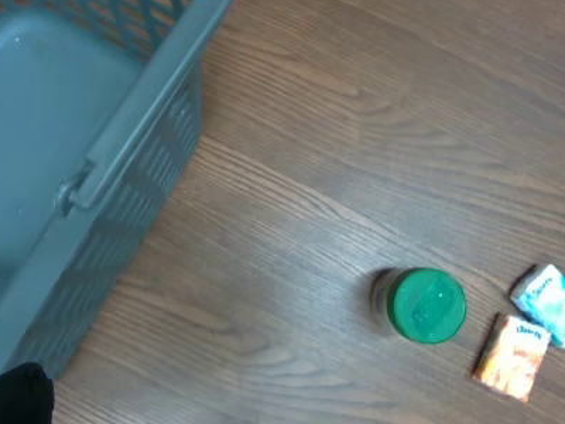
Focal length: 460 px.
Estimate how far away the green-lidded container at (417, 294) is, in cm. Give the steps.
Real size ≈ 6.3 cm
Edge pixels: (418, 269), (418, 342)
Size in pixels = 342 − 269 = 73 px
Depth = focal length × real size ÷ size in pixels = 460 × 6.3 ÷ 73 = 39.7 cm
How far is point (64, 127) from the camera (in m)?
0.467
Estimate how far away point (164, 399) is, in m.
0.451
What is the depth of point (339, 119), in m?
0.494
